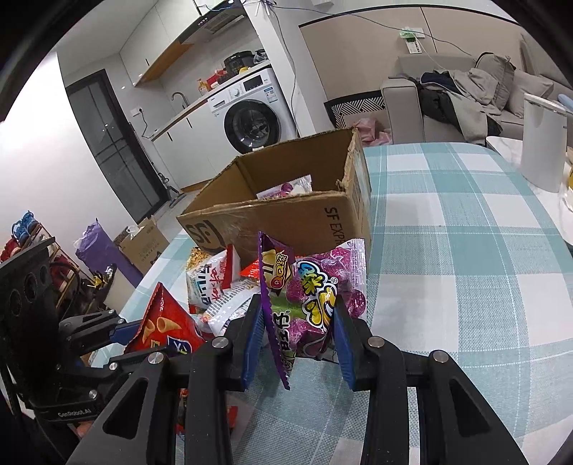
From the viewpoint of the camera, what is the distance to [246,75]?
124.8 cm

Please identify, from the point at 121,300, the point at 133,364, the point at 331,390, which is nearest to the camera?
the point at 133,364

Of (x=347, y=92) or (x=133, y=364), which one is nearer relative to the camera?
(x=133, y=364)

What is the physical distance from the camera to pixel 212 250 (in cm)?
25.0

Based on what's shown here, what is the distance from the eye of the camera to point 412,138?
1.025 metres

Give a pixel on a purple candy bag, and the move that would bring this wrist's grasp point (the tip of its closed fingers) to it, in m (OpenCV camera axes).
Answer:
(315, 297), offset (0.009, -0.009, -0.011)

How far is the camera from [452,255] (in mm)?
191

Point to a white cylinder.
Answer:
(544, 143)

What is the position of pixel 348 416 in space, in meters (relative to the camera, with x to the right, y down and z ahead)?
(0.039, 0.127, 0.125)

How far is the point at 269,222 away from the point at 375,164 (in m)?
0.302

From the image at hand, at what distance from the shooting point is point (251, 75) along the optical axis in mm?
1206

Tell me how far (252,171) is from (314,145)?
0.115m

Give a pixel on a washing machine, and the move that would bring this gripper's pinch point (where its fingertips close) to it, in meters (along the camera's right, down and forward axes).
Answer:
(251, 118), offset (-0.373, -1.089, 1.408)

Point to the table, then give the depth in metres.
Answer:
(466,250), 0.187 metres

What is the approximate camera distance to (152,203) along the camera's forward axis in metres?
2.390

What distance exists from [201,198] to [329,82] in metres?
2.038

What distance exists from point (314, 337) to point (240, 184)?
0.283 meters

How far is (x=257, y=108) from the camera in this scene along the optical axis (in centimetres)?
138.1

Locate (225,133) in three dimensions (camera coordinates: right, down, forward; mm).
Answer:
(-667, -1065, 1777)

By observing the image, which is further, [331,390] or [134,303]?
[134,303]

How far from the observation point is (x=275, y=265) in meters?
0.123
